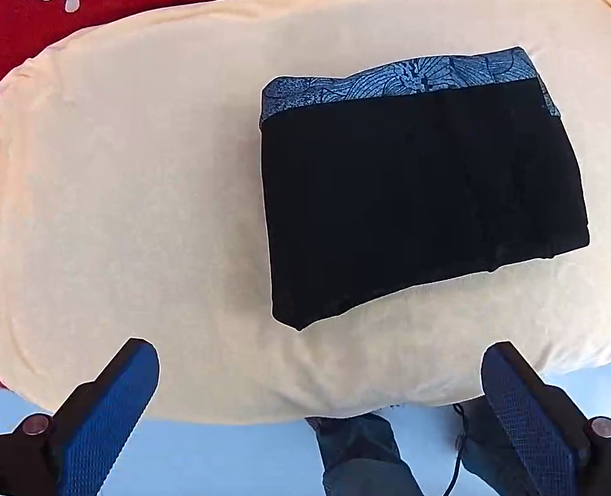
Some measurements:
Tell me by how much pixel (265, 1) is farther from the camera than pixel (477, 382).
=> Seen from the camera, pixel (265, 1) lies further off than pixel (477, 382) by about 77 millimeters.
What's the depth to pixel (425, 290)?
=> Measured from the camera, pixel (425, 290) is 350 millimeters away.
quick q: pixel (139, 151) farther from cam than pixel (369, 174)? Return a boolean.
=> true
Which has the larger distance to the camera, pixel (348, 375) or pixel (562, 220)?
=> Of the pair pixel (348, 375) and pixel (562, 220), the one farther out is pixel (348, 375).
